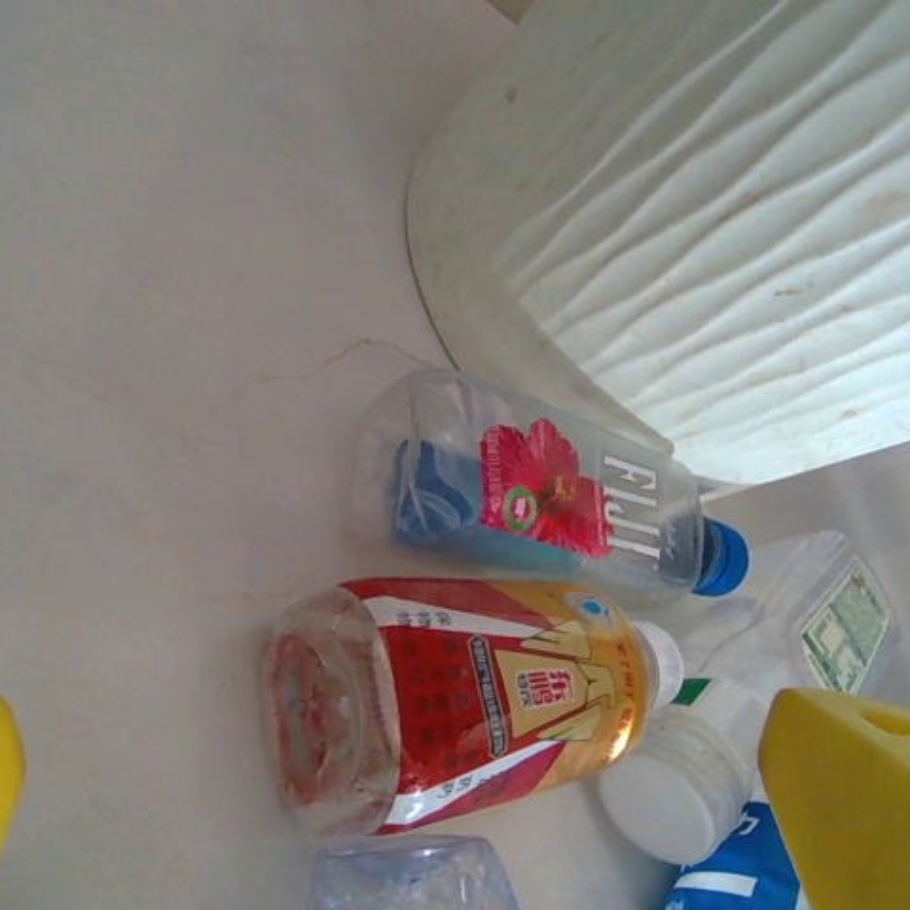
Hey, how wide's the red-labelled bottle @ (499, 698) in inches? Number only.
2.1
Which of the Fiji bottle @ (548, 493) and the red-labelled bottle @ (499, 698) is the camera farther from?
Fiji bottle
